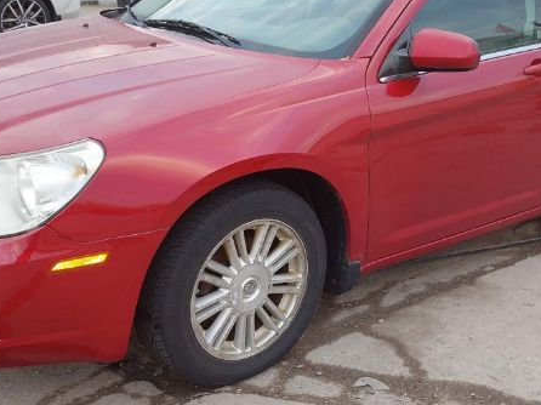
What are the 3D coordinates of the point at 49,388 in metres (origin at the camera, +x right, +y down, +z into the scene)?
(-0.78, 0.65, 2.93)

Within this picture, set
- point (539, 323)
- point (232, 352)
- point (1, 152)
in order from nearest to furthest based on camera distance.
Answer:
point (1, 152)
point (232, 352)
point (539, 323)

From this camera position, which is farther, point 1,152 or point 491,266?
point 491,266

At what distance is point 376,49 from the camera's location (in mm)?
3079

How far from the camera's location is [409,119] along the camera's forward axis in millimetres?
3131

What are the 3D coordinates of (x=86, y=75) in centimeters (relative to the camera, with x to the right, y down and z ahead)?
(-64, -44, 288)

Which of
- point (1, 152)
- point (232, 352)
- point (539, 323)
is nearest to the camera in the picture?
point (1, 152)

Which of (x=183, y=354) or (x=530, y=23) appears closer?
(x=183, y=354)

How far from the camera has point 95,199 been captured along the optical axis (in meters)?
2.44

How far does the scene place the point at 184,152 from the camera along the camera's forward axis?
2.58 meters

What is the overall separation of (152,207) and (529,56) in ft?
6.35

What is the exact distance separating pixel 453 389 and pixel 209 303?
3.06ft

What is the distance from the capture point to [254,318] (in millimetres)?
2958

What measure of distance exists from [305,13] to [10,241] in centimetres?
156

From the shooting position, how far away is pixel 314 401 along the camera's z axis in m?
2.87

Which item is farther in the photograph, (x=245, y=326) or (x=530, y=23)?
(x=530, y=23)

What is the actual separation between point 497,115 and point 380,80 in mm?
681

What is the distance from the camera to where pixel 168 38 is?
3.36 metres

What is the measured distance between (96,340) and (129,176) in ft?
1.74

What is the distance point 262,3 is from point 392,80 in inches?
28.7

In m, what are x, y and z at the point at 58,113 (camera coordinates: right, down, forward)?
(-0.66, -0.28, 2.59)

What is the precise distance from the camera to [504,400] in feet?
9.52

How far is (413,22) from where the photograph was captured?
3175 mm
